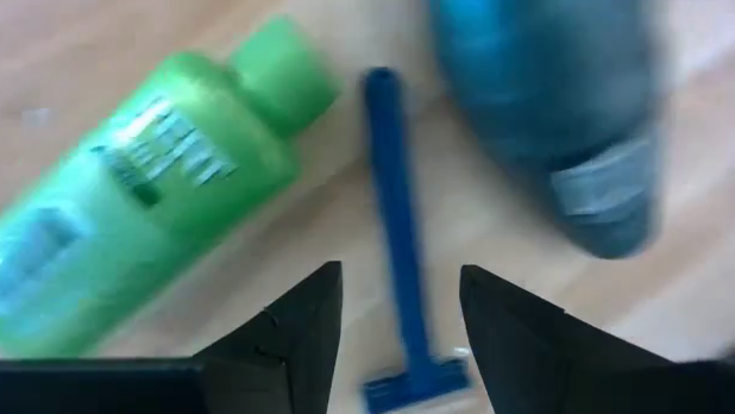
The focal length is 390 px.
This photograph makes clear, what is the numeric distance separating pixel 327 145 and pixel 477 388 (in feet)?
0.396

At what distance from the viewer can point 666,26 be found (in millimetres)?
117

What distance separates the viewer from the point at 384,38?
0.336ft

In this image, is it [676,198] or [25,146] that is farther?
[676,198]

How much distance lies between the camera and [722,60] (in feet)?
0.412

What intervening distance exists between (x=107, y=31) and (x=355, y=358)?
0.405ft

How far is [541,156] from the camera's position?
0.098 metres

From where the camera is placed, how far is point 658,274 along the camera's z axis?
0.156 metres

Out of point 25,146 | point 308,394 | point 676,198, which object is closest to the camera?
point 308,394

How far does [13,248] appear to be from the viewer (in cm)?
8.3

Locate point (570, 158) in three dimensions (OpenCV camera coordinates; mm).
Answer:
(51, -12, 97)

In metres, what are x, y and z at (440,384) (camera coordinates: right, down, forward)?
(0.026, 0.064, 0.136)

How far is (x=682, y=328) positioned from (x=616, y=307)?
43 mm

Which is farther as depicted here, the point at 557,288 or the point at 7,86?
the point at 557,288

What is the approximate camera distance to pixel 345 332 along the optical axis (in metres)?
0.136

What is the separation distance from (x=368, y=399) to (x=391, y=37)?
0.412ft

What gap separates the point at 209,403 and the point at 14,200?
10.2cm

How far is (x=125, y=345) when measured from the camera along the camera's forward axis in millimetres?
121

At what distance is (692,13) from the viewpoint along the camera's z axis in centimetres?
11.7

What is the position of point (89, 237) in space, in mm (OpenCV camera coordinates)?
(-61, 7, 83)

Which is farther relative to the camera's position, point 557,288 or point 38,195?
point 557,288

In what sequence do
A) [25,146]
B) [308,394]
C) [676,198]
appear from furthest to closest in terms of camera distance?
[676,198], [25,146], [308,394]

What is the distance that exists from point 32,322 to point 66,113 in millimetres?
50
